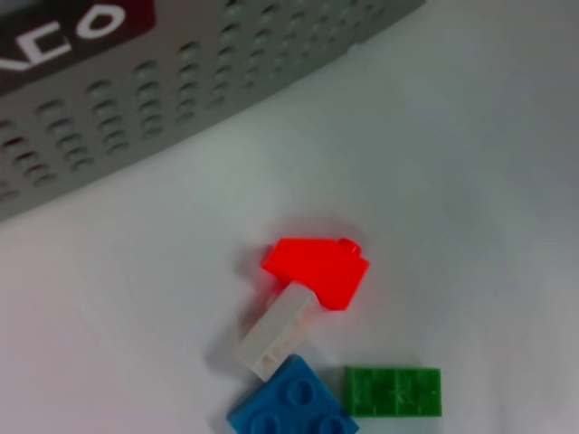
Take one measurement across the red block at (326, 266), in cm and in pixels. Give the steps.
Physical span ≈ 2.9 cm
Endpoints: (282, 239), (357, 286)
Apparent span = √((357 − 282)² + (286 − 239)²) = 89 px
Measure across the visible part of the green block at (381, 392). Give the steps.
Physical span ≈ 3.2 cm
Endpoints: (345, 392), (440, 393)
Apparent span = √((440 − 345)² + (393 − 392)²) = 95 px
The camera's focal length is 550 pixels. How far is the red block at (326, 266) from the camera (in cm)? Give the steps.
Distance from the camera = focal length × physical span ÷ apparent span = 550 × 2.9 ÷ 89 = 17.9 cm
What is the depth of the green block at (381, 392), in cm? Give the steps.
Distance from the camera = focal length × physical span ÷ apparent span = 550 × 3.2 ÷ 95 = 18.5 cm
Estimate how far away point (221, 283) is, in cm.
18.9
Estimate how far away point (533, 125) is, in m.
0.222
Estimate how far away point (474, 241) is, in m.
0.209
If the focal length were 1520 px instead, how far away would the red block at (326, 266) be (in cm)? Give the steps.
Distance from the camera = focal length × physical span ÷ apparent span = 1520 × 2.9 ÷ 89 = 49.5 cm
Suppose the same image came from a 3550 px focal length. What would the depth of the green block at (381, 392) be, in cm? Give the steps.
Distance from the camera = focal length × physical span ÷ apparent span = 3550 × 3.2 ÷ 95 = 119.6 cm
